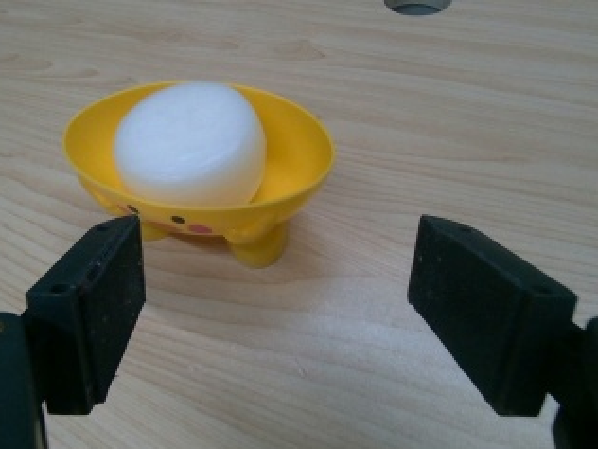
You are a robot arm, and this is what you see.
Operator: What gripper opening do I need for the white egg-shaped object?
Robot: 6.4cm wide.
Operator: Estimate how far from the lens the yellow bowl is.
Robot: 18.7cm.
